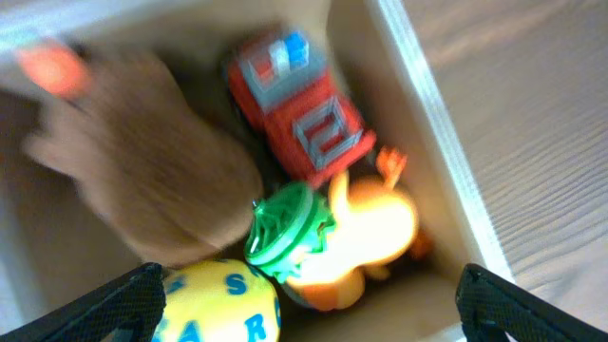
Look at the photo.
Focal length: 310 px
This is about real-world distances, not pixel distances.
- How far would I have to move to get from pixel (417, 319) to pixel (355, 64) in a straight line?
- 14.5 cm
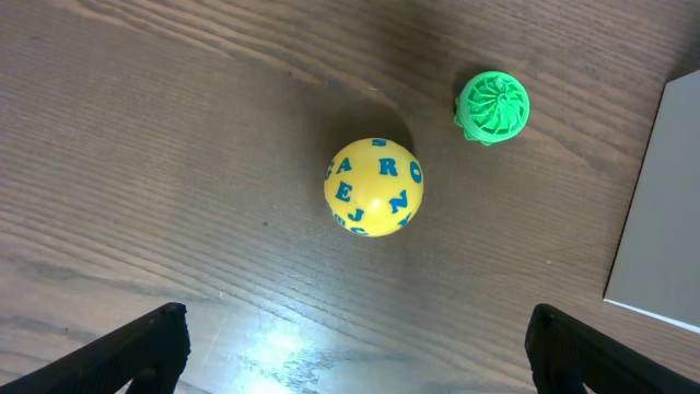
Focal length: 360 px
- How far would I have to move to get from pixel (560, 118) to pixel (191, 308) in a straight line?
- 32.5 cm
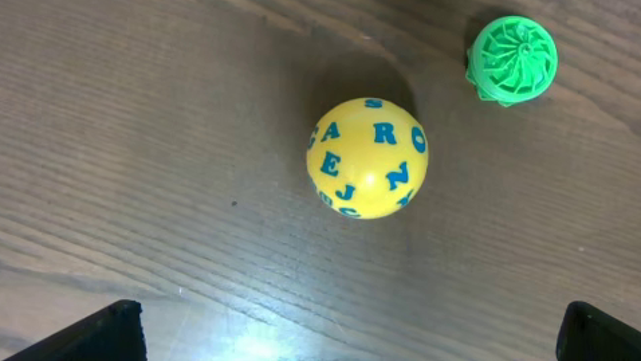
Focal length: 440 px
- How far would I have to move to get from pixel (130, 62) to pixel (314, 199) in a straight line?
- 14.5 cm
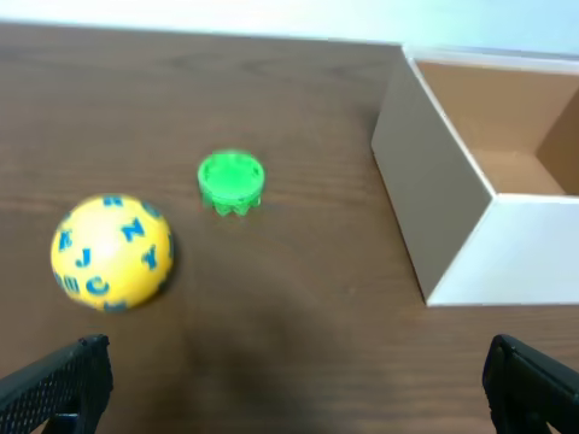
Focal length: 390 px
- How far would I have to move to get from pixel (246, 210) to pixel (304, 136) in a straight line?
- 12.3 cm
